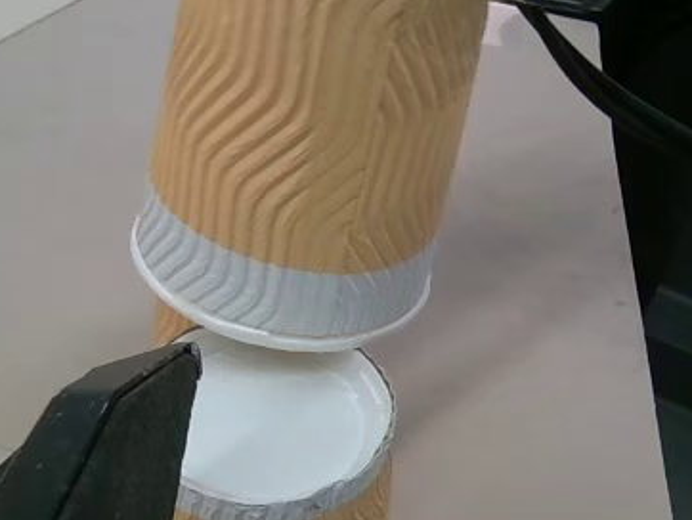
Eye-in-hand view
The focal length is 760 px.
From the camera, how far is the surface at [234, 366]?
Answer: 14.9 centimetres
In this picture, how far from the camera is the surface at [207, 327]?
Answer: 14.4 centimetres
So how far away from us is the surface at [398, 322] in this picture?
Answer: 15.2 centimetres
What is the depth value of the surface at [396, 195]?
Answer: 13.8 centimetres
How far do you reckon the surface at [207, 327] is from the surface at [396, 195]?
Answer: 4.3 centimetres
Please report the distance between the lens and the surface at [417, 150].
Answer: 13.7 centimetres
